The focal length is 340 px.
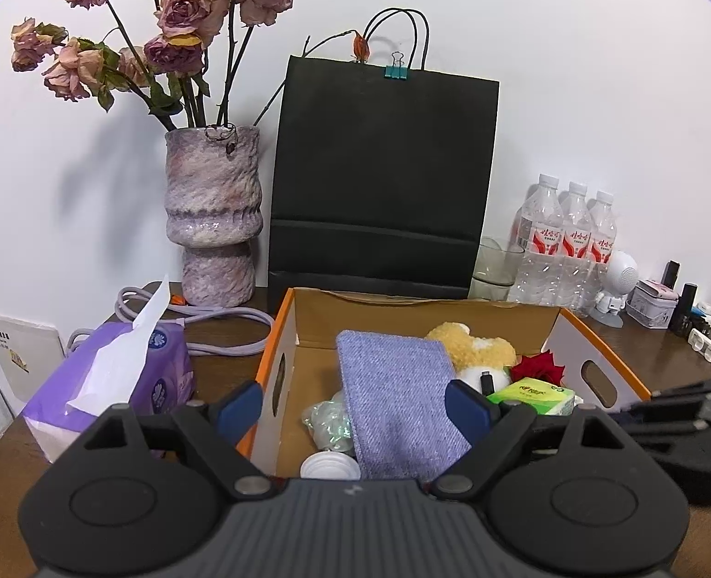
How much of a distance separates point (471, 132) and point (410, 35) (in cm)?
20.3

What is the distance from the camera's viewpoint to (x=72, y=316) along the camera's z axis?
574mm

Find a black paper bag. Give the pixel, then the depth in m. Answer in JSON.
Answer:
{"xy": [385, 176], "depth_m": 0.384}

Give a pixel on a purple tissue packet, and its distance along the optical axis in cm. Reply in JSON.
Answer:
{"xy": [122, 374], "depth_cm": 17.3}

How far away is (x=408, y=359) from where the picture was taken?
264mm

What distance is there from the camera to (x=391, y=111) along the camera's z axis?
361mm

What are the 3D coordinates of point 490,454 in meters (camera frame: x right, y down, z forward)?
(0.031, 0.038, 0.068)

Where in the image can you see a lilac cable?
(233, 350)

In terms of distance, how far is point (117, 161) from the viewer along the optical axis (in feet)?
1.514

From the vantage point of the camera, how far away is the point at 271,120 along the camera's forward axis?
440 mm

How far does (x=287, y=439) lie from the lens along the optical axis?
0.258m

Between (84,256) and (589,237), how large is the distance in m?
0.926

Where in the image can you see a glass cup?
(495, 268)

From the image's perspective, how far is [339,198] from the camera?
0.392 m

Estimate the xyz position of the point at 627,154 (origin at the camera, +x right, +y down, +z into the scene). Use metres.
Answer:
(0.509, -0.257, 0.457)

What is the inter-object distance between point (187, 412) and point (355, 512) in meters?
0.059

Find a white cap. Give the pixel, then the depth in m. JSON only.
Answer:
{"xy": [330, 466], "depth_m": 0.206}

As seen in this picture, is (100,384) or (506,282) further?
(506,282)

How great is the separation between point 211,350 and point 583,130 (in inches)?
25.60

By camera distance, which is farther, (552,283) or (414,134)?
(552,283)

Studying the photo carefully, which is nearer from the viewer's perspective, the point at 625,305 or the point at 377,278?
the point at 377,278

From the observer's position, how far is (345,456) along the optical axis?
211 millimetres

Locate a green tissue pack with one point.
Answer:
[537,397]
